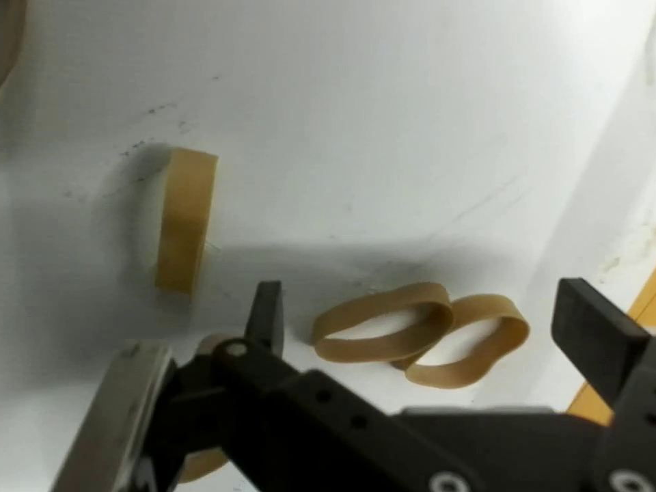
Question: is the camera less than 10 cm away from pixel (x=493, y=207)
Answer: no

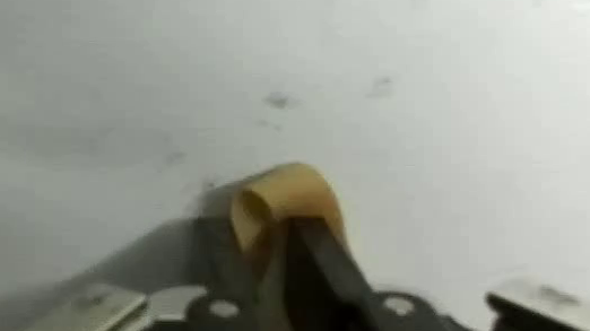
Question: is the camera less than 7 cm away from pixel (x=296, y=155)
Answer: no

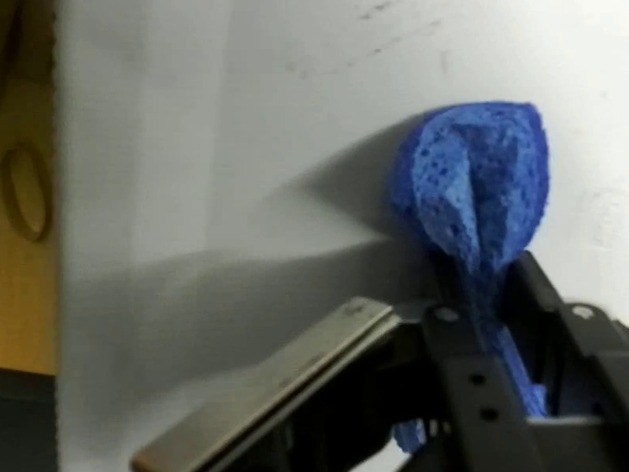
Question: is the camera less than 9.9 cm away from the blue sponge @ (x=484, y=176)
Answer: no

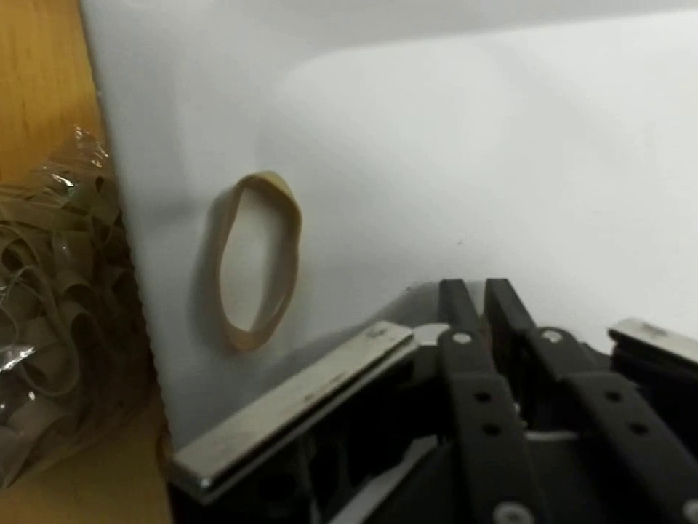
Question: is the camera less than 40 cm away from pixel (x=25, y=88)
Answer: yes

